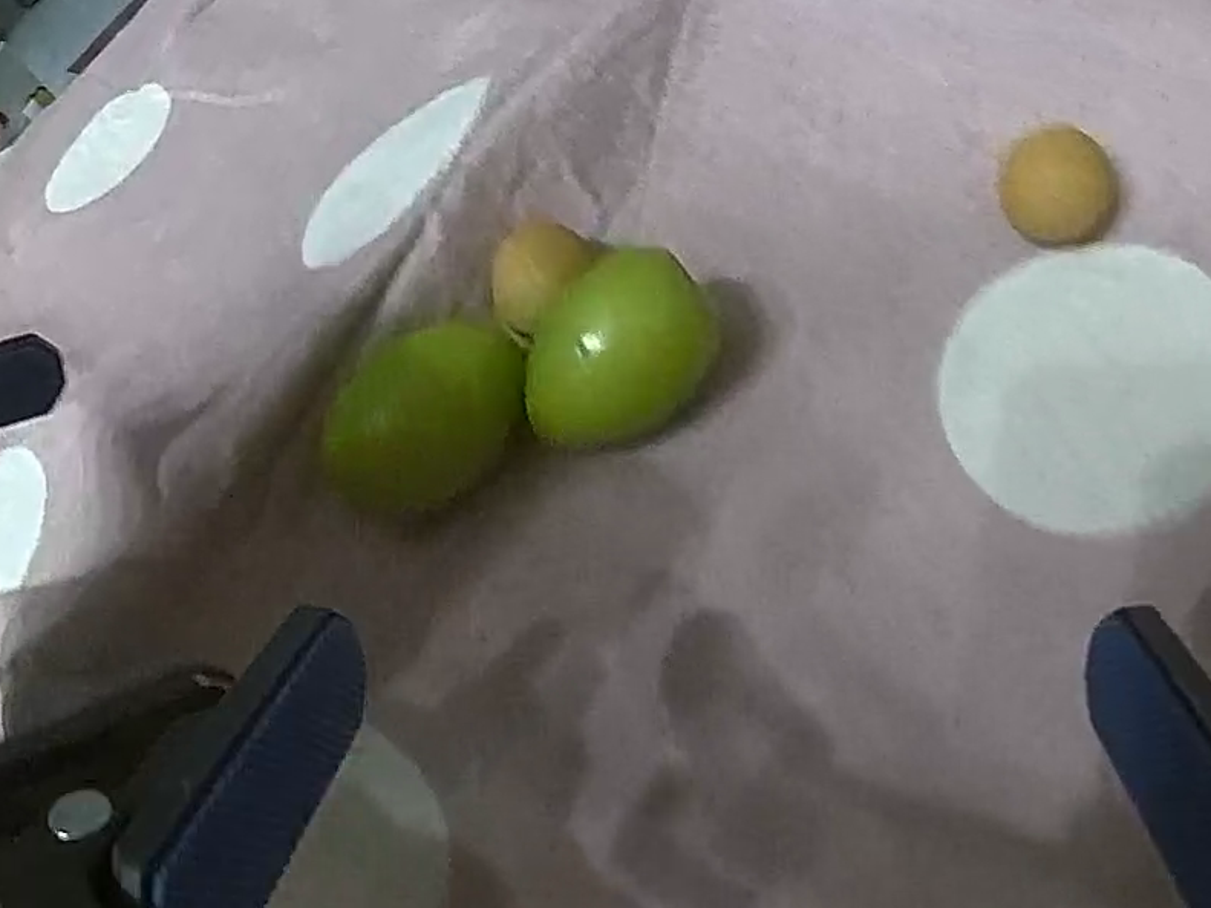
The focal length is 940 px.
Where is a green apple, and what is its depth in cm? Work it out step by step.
Pixel: (626, 342)
Edges: (534, 427), (697, 284)
Span in the image = √((697 − 534)² + (427 − 284)²) = 217 px
True span ≈ 4.4 cm
Depth = focal length × true span ÷ span in the image = 940 × 4.4 ÷ 217 = 19.1 cm
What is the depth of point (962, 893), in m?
0.134
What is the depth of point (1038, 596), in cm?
16.2
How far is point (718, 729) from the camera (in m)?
0.162
